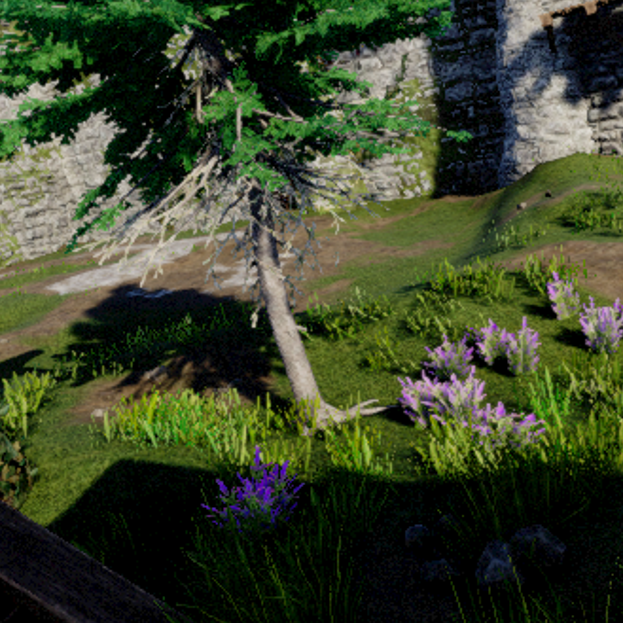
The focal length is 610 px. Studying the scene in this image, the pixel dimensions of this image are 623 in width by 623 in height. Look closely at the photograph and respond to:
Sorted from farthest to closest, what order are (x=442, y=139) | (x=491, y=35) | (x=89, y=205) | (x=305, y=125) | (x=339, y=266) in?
(x=442, y=139), (x=491, y=35), (x=339, y=266), (x=89, y=205), (x=305, y=125)

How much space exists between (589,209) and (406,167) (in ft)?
42.2

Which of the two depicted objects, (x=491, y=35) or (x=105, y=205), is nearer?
(x=491, y=35)

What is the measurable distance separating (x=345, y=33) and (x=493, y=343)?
466 cm

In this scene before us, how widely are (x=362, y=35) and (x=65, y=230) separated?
2970 cm

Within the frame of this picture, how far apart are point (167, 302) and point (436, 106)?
14.0 meters

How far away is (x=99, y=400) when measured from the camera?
981cm

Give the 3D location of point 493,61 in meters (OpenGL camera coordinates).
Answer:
(7.36, 10.09, -22.80)

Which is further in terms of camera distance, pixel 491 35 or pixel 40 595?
pixel 491 35

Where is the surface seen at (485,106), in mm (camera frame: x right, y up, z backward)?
(7214, 8442, -23558)

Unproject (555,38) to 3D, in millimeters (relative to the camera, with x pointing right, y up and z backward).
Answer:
(8376, 9316, -19043)

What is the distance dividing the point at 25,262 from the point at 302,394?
84.2 ft

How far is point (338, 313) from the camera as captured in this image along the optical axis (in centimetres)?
1137

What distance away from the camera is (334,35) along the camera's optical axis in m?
5.84

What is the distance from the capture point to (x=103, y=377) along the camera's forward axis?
1081 cm

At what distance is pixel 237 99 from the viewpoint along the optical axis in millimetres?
6298

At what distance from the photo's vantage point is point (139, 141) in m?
8.34

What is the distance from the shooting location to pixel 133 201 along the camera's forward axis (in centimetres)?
3270

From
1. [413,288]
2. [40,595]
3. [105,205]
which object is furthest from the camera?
[105,205]

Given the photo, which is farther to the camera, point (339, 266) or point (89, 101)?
point (339, 266)

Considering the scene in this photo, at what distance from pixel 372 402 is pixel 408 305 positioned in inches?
107

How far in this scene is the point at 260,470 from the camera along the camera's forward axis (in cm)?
538

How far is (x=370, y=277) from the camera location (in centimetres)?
1705
